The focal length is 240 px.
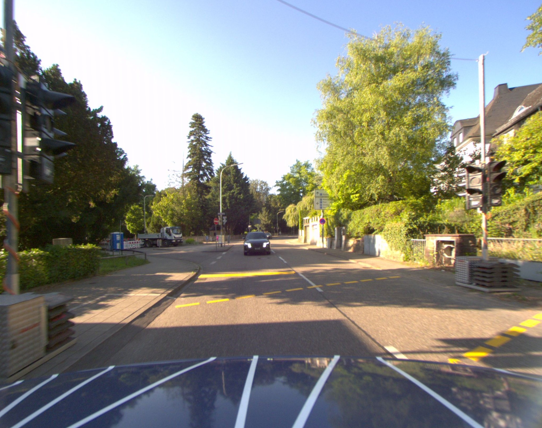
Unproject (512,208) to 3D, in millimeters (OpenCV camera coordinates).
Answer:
(10766, -183, 11535)

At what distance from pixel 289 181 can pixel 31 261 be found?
54.6m

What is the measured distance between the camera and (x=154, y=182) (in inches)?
2688

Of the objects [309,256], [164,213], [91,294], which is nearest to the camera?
[91,294]

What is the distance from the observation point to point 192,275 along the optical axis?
8.90 metres

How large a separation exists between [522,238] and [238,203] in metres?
42.2

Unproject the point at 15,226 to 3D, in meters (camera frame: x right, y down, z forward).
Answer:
(-6.52, 0.31, 5.68)

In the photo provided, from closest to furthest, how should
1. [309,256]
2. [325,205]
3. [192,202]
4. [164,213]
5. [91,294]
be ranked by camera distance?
[91,294] → [309,256] → [325,205] → [164,213] → [192,202]

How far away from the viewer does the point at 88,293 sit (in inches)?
240

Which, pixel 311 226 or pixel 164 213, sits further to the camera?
pixel 164 213

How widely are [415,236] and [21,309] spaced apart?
1336cm

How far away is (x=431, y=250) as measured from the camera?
9975 millimetres

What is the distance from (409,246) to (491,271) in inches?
225

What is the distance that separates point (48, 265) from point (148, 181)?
225 feet

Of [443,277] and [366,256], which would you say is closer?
[443,277]

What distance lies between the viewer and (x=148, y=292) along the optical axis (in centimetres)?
624

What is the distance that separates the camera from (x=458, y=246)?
8879 millimetres

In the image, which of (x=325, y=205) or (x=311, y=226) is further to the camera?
(x=311, y=226)

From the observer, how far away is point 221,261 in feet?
47.7

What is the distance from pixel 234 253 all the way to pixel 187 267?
723 centimetres

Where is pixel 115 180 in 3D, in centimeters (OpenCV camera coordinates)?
(-564, -120, 845)

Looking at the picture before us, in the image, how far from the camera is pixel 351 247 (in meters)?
17.6

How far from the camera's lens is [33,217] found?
6.07 meters
